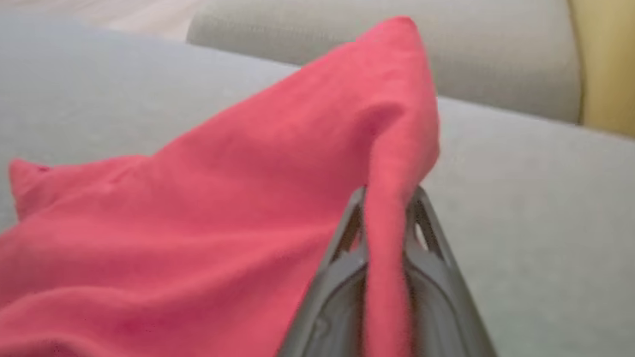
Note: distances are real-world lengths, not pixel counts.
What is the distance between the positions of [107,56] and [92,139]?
15.0cm

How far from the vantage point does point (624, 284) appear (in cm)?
19.5

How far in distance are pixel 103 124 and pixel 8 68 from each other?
0.504ft

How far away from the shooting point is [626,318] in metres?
0.182

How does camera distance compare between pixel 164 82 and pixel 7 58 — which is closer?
pixel 164 82

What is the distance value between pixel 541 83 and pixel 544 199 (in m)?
0.301

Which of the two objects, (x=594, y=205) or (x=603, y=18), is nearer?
(x=594, y=205)

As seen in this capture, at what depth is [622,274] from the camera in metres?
0.200

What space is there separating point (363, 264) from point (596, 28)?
2.002ft

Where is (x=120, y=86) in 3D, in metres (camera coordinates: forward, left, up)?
(0.365, 0.157, 0.075)

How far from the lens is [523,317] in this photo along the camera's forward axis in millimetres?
187

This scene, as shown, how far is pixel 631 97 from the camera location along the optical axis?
1.339ft

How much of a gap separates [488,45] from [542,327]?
0.409m

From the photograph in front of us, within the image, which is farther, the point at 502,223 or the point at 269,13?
the point at 269,13

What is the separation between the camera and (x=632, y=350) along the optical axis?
17.1cm

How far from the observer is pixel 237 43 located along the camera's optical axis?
0.591 metres

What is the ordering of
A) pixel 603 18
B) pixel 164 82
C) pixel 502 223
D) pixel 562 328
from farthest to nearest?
pixel 603 18, pixel 164 82, pixel 502 223, pixel 562 328

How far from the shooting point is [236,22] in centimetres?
59.2

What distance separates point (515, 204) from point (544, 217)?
0.018 meters

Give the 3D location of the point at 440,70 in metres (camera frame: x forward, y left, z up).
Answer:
(0.500, -0.151, 0.133)

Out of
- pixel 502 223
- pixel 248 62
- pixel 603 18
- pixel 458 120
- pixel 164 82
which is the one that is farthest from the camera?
pixel 603 18

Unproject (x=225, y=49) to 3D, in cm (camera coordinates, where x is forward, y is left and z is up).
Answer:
(60.1, 12.4, 17.8)

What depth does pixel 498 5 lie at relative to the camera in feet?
1.855
